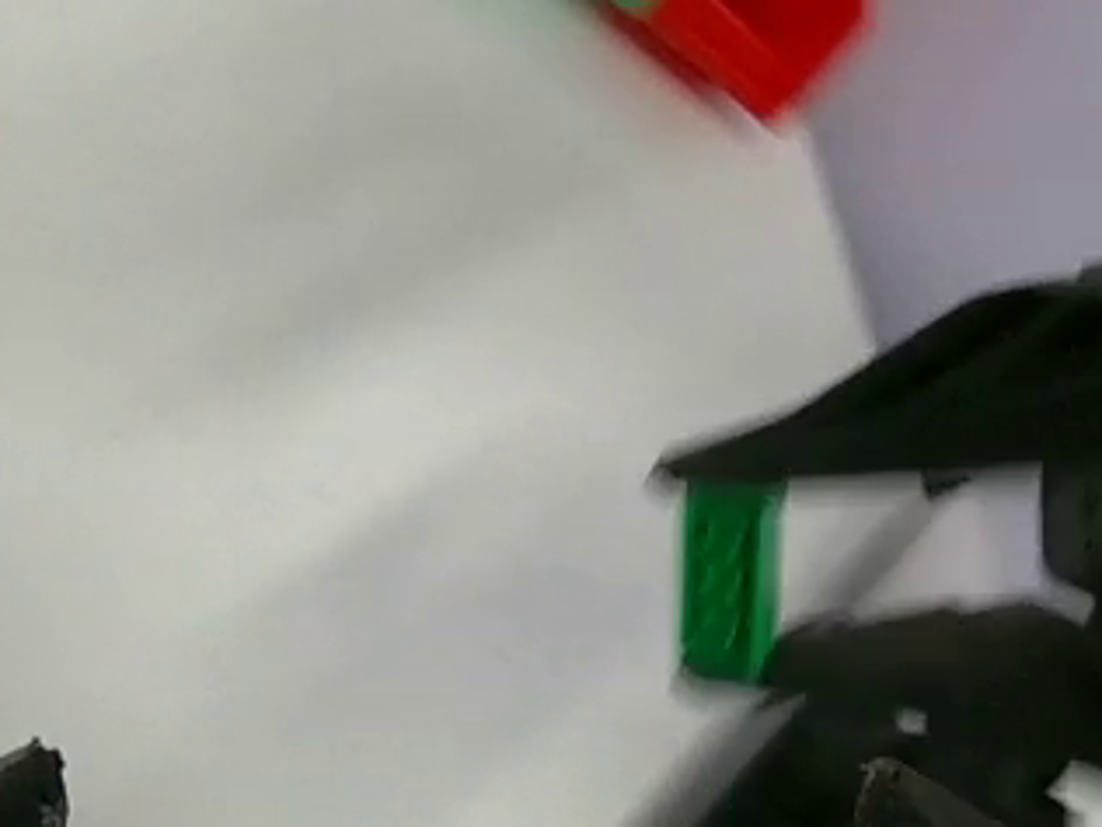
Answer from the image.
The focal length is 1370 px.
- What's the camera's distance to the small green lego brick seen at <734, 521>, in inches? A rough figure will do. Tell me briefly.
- Somewhere near 10 in.
